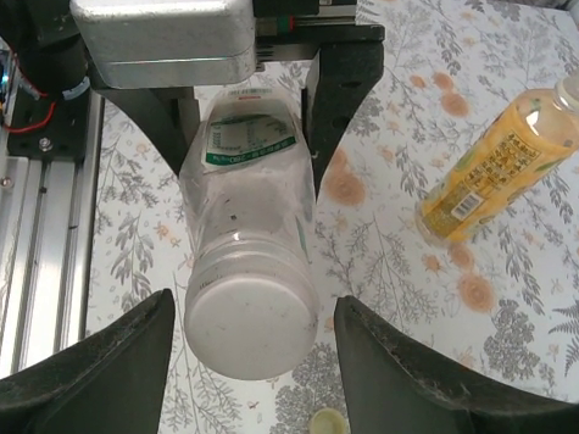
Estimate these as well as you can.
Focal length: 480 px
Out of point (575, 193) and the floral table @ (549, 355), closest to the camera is the floral table @ (549, 355).
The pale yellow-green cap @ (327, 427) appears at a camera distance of 0.392m.
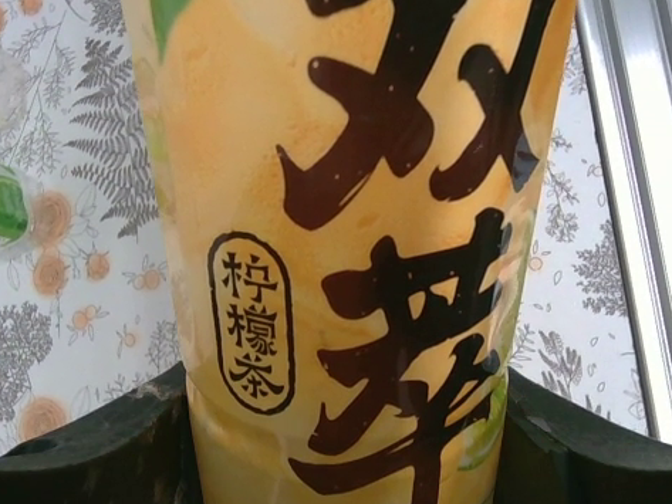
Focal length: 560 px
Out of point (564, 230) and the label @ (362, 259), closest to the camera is the label @ (362, 259).
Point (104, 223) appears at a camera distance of 0.391m.
